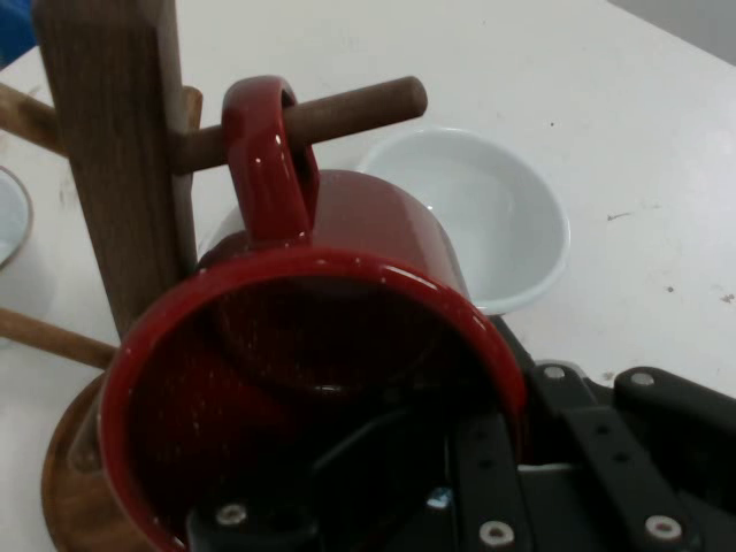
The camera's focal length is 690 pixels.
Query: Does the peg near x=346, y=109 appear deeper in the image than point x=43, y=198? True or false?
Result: false
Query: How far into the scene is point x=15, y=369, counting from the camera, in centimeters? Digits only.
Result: 39
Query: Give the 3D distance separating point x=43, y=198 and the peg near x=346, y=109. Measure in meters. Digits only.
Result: 0.37
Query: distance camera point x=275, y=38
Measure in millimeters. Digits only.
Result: 589
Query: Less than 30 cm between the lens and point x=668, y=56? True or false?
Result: false
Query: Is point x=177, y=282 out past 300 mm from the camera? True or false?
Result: false
